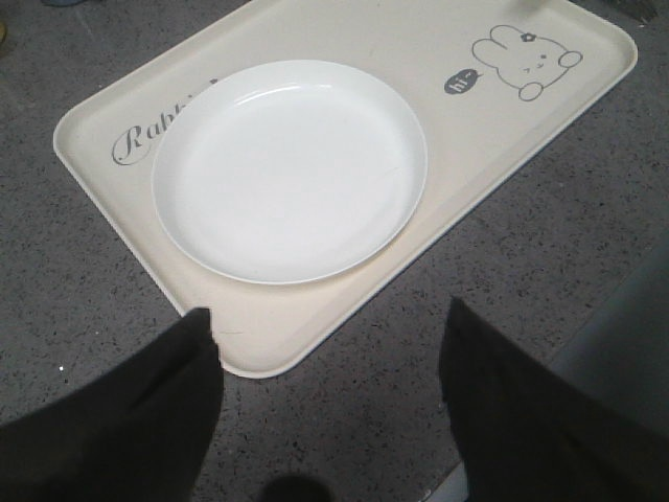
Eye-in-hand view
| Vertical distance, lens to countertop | 29 cm |
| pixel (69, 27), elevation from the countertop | 0 cm |
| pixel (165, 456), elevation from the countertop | 20 cm |
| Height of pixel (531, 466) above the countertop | 20 cm |
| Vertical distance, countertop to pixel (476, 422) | 18 cm |
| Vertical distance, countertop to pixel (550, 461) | 21 cm |
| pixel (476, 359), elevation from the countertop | 19 cm |
